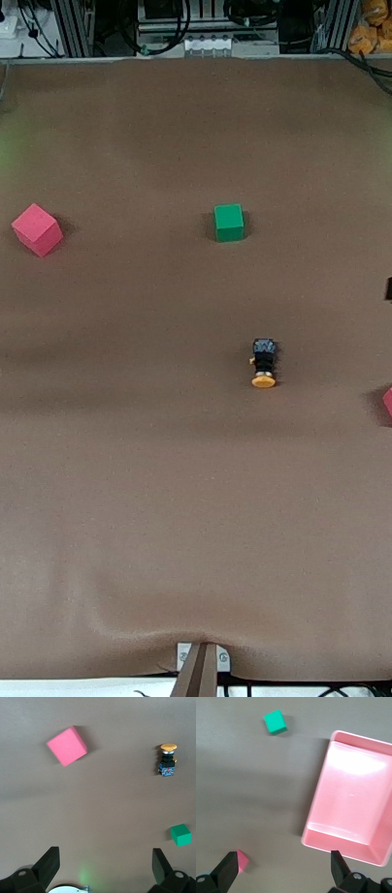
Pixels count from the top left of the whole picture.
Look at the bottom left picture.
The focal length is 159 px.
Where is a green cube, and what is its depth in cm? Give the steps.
Location: (180, 834)
Opposite edges: (178, 824), (183, 845)
Size in the image = √((183 - 178)² + (845 - 824)²) = 22 px
Physical size ≈ 7.0 cm
Depth = focal length · physical size / size in the image = 159 · 7.0 / 22 = 50.6 cm
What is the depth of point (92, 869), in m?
0.609
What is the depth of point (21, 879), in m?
0.098
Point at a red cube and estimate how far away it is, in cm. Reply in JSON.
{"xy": [66, 745], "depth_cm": 32.8}
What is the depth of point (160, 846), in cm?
59.8
